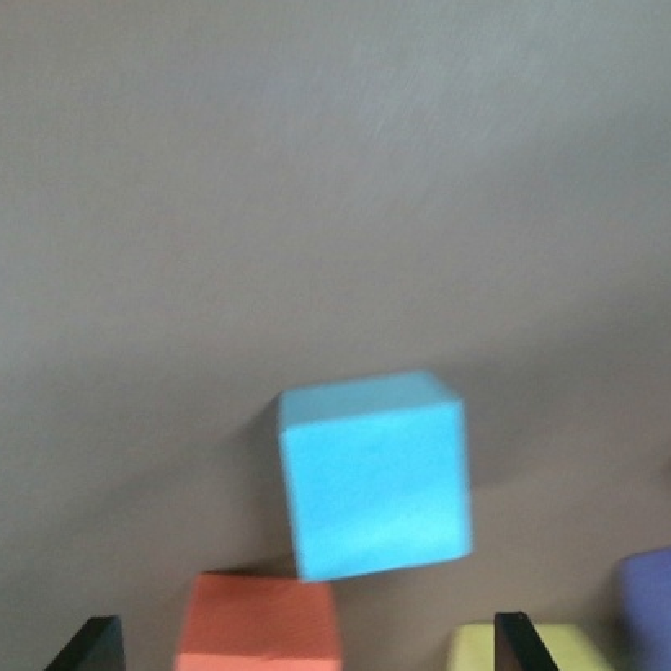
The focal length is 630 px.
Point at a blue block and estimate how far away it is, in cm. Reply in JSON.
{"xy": [374, 451], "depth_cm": 21.2}
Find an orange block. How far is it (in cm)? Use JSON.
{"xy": [258, 658], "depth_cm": 22.8}
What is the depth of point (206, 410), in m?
0.263
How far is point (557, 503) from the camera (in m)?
0.292
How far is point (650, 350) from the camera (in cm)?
28.1
